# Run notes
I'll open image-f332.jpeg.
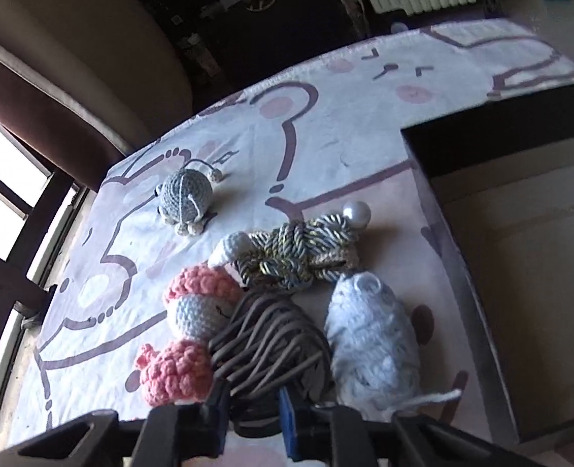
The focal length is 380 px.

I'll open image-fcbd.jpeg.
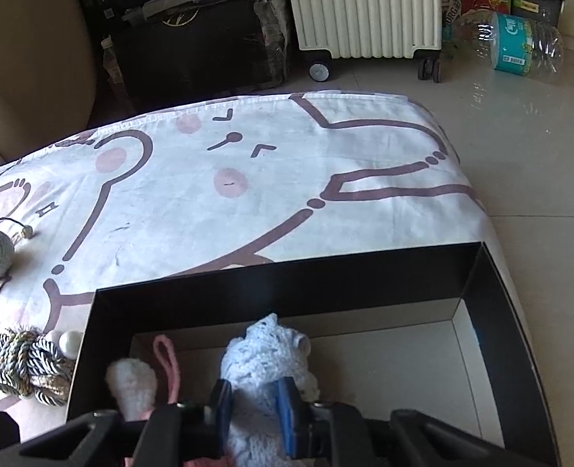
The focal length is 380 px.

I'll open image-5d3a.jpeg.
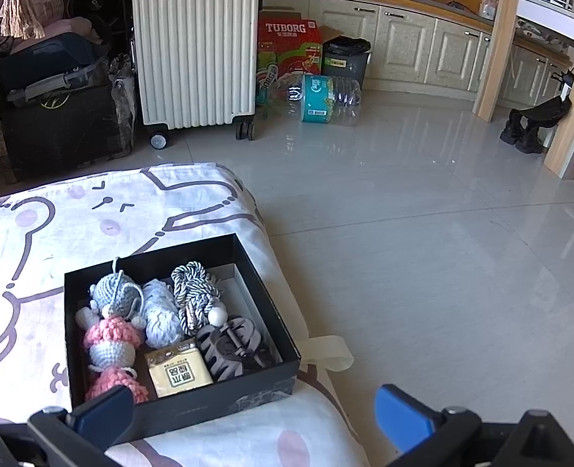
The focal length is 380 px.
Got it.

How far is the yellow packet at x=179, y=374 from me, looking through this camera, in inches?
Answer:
12.5 inches
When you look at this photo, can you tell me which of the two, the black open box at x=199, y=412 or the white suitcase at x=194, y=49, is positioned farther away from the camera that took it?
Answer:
the white suitcase
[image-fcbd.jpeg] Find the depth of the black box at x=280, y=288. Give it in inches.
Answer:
7.1 inches
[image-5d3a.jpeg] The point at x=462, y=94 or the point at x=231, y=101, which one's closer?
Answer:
the point at x=231, y=101
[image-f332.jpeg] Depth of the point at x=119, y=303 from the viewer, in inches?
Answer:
13.7 inches
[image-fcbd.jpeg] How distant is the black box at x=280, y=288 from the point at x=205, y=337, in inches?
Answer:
2.4 inches
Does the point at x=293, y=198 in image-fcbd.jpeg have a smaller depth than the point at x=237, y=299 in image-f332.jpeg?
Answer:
no
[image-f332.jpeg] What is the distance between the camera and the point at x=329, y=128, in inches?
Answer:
14.7 inches
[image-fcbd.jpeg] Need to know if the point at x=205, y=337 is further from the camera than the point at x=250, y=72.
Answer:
no
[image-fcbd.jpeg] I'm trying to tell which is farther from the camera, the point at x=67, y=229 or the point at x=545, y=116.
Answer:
the point at x=545, y=116
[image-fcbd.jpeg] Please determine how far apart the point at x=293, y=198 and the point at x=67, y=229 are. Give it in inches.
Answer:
8.7 inches
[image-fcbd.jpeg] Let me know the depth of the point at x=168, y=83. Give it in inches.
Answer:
31.8 inches
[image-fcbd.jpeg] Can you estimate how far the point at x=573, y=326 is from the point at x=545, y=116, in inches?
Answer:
22.3 inches
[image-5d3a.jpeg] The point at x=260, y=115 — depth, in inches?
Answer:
52.4 inches
